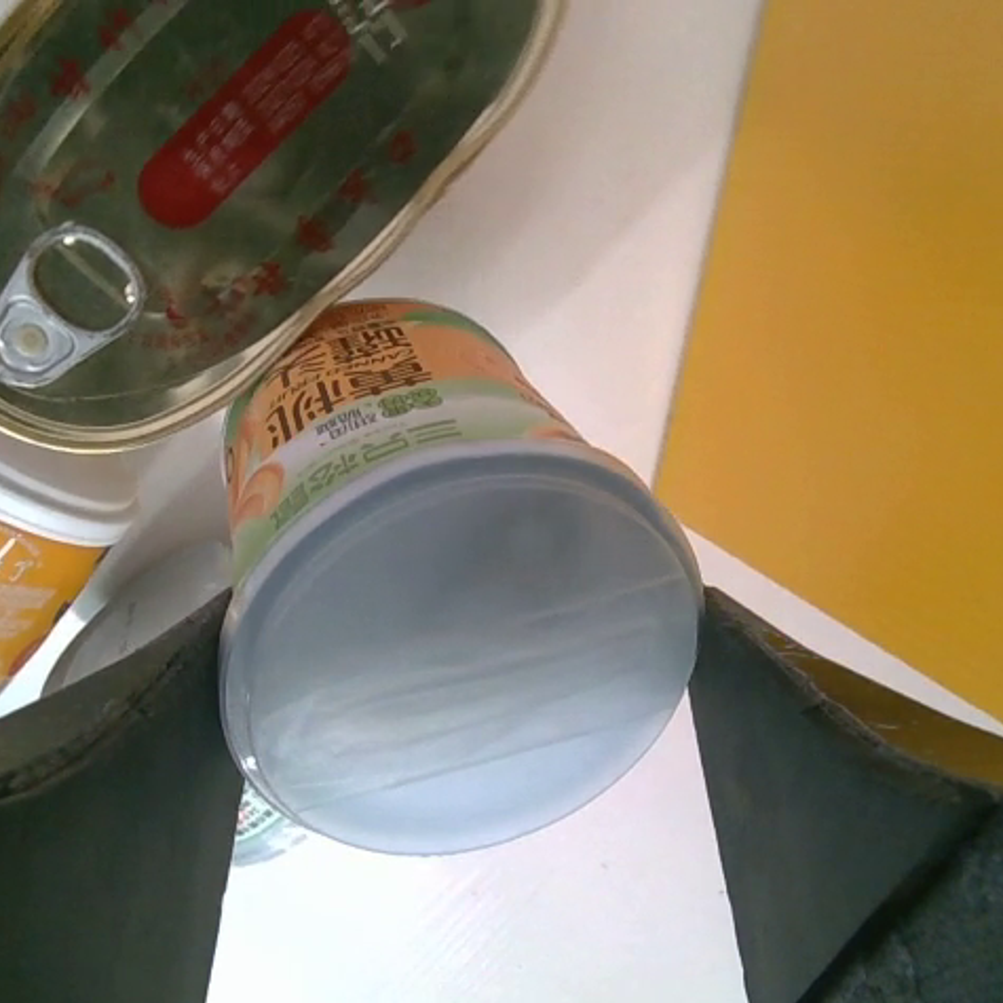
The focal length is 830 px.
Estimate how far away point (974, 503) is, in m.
0.19
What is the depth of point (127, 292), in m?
0.16
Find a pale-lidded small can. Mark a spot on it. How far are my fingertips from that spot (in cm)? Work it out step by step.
Where the fingertips would meet: at (475, 611), depth ≈ 14.9 cm
Pale-lidded small can: at (461, 632), depth ≈ 11.9 cm
Forward = object depth - fingertip depth = 11.9 - 14.9 = -3.0 cm
Right of the fingertips ≈ -0.2 cm
Down from the fingertips ≈ -0.1 cm
Total distance = √(forward² + right² + down²) = √((-3.0)² + (-0.2)² + (-0.1)²) = 3.0 cm
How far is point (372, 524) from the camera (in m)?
0.11
